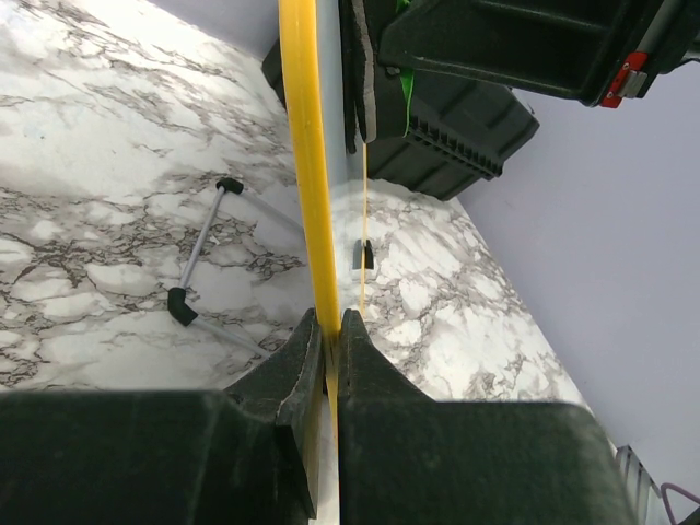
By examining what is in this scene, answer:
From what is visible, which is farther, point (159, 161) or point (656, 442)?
point (656, 442)

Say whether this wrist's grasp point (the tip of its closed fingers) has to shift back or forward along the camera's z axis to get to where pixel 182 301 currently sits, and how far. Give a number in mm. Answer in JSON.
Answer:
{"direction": "forward", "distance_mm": 124}

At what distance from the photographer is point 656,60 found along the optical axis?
147 mm

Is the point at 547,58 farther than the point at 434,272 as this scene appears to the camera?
No

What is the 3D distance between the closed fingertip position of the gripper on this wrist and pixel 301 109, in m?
0.09

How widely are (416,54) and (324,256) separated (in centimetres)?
10.1

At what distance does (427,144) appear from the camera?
563mm

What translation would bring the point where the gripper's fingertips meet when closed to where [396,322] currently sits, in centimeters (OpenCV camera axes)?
(5.2, 3.8, 30.2)

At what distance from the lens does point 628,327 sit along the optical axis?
0.73 meters

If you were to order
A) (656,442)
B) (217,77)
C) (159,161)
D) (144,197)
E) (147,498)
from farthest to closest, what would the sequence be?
(656,442), (217,77), (159,161), (144,197), (147,498)

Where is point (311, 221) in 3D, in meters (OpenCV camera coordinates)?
(-0.009, -0.010, 0.090)

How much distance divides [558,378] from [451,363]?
338 millimetres

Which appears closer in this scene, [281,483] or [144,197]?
[281,483]

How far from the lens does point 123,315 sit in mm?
243

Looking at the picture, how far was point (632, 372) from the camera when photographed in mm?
734

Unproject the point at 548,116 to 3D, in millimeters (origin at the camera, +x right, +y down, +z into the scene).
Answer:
(365, -282, 793)

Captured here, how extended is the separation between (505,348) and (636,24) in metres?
0.54

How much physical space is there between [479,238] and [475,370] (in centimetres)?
38.1

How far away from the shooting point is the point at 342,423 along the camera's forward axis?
0.115ft

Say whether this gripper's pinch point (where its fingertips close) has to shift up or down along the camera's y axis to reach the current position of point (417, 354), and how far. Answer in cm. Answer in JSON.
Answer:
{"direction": "down", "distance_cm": 7.1}

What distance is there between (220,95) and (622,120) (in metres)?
0.66

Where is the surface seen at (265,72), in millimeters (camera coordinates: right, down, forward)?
(-114, -253, 553)

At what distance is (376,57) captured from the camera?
0.15 m

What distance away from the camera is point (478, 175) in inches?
28.00

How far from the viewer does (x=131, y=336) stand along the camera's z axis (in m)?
0.24

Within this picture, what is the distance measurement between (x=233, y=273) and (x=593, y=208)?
68.4cm

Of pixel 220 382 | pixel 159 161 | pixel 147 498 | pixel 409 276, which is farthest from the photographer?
pixel 409 276
